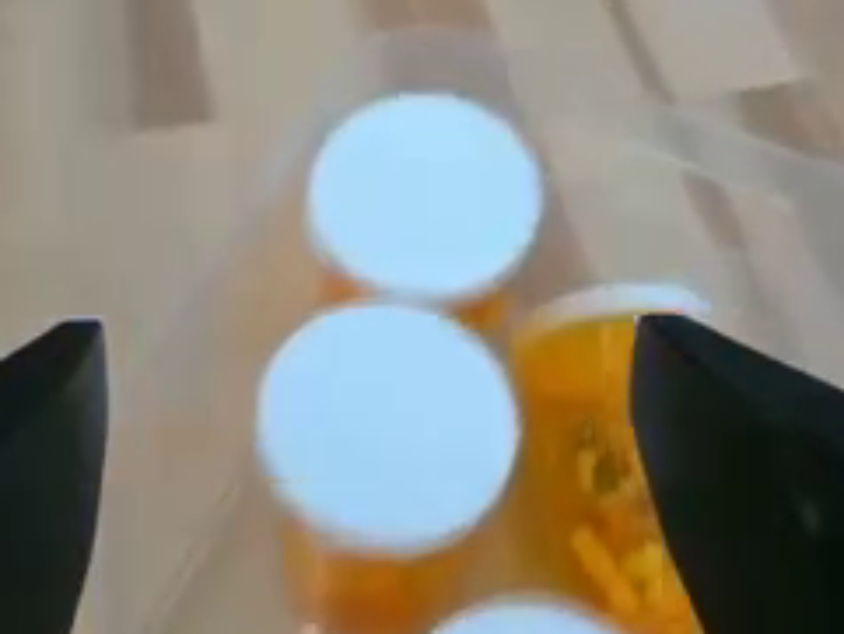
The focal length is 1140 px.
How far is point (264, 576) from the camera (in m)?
0.248
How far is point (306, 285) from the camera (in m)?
0.293
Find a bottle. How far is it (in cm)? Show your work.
Location: (383, 422)
Edge pixels: (264, 469), (513, 469)
Size in pixels = 513 − 264 = 249 px
Real size ≈ 4.1 cm
Depth = focal length × real size ÷ size in pixels = 1140 × 4.1 ÷ 249 = 18.8 cm
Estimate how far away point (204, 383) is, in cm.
27.7
